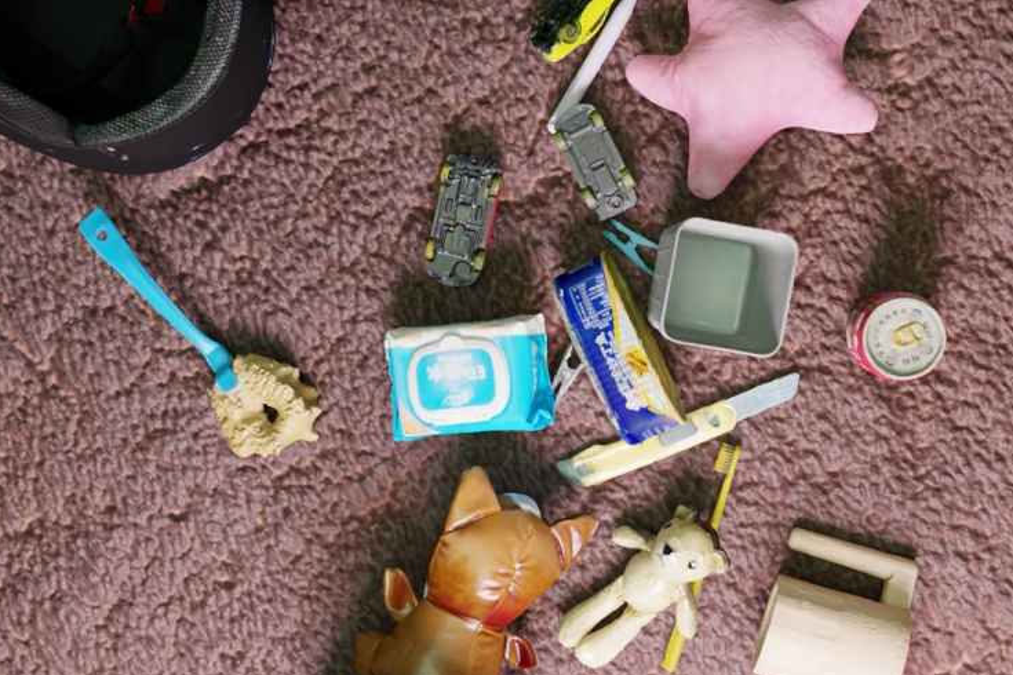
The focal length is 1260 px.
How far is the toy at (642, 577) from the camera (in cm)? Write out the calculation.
Edge pixels: (685, 505), (590, 668)
Actual size across the view ≈ 14.8 cm
Size in pixels = √((685 - 590)² + (668 - 505)²) = 189 px
Depth = focal length × actual size / size in pixels = 1260 × 14.8 / 189 = 98.7 cm
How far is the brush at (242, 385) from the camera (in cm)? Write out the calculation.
Edge pixels: (100, 208), (273, 455)
Actual size across the view ≈ 24.3 cm
Size in pixels = √((273 - 100)² + (455 - 208)²) = 302 px
Depth = focal length × actual size / size in pixels = 1260 × 24.3 / 302 = 101.4 cm
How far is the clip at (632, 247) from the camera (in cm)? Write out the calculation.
Edge pixels: (603, 230), (652, 273)
Actual size across the view ≈ 5.2 cm
Size in pixels = √((652 - 603)² + (273 - 230)²) = 65 px
Depth = focal length × actual size / size in pixels = 1260 × 5.2 / 65 = 100.8 cm
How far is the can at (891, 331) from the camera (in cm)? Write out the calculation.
Edge pixels: (846, 336), (947, 336)
Actual size across the view ≈ 7.6 cm
Size in pixels = 947 - 846 = 101 px
Depth = focal length × actual size / size in pixels = 1260 × 7.6 / 101 = 94.8 cm
